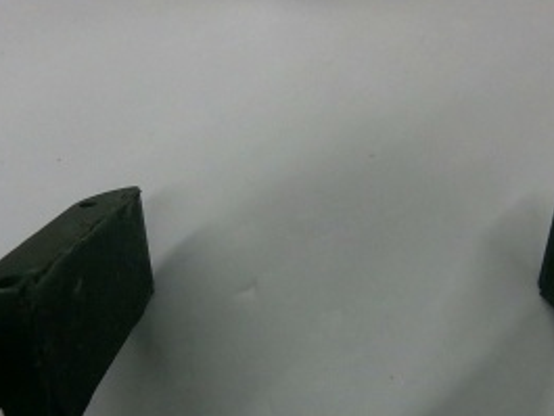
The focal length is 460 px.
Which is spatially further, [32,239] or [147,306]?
[147,306]

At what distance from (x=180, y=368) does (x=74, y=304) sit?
0.110 ft

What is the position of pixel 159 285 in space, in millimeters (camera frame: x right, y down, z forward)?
(-26, 17, 104)

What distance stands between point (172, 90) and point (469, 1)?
0.300ft

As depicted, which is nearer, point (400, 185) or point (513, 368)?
point (513, 368)

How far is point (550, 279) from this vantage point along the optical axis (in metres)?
0.092

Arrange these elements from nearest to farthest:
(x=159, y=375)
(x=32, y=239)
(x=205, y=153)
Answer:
(x=32, y=239) < (x=159, y=375) < (x=205, y=153)

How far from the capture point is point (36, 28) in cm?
14.1

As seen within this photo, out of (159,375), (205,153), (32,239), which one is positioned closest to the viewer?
(32,239)

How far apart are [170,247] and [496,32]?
0.108m

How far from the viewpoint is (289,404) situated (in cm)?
9.0

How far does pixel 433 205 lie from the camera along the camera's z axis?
0.349 feet

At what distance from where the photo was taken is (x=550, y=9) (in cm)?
13.0

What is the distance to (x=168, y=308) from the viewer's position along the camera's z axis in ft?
0.332

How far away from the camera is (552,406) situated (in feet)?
0.280

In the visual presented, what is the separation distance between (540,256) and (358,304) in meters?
0.044

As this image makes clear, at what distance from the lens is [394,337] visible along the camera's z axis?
9.4cm

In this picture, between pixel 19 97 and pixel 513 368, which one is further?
pixel 19 97

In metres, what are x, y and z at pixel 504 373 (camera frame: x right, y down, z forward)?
(0.047, 0.034, 0.089)

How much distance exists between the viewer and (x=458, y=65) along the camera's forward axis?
123 mm

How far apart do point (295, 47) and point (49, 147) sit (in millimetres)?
71

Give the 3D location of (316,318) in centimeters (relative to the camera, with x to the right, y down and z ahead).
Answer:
(0.9, 2.4, 9.7)
